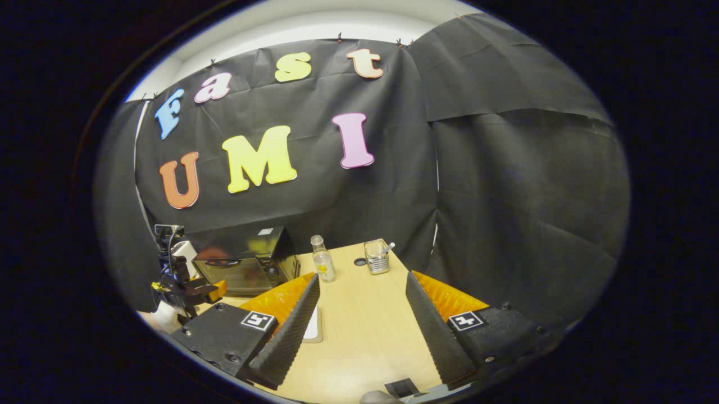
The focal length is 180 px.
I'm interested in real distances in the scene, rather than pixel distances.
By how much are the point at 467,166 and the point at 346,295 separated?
764 mm

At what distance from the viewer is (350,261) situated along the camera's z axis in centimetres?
68.3

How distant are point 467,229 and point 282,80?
125.2 cm

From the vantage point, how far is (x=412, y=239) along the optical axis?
0.986 m

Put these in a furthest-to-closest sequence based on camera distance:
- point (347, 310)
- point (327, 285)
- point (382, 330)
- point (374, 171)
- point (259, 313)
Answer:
point (374, 171) → point (327, 285) → point (347, 310) → point (382, 330) → point (259, 313)

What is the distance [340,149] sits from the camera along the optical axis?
2.558 feet

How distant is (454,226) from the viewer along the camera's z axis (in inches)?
33.28

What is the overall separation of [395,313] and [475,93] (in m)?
0.946

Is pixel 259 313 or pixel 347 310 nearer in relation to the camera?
pixel 259 313

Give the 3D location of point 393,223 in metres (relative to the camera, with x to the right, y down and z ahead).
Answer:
(0.177, 0.100, 0.931)

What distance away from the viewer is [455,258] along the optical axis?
2.817 ft

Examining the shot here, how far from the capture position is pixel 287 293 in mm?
103

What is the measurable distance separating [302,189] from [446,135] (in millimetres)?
756

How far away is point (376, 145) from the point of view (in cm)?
82.2

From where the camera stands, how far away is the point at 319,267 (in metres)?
0.546

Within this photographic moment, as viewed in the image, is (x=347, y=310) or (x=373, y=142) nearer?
(x=347, y=310)

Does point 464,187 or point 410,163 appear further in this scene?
point 410,163

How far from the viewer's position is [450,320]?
2.50 inches

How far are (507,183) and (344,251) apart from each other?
745 mm

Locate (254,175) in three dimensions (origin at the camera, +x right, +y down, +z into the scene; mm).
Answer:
(-481, -160, 705)

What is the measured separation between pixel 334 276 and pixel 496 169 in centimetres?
76.0

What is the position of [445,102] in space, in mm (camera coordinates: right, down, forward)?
(417, -577, 666)

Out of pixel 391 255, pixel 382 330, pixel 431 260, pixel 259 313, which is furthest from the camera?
pixel 431 260
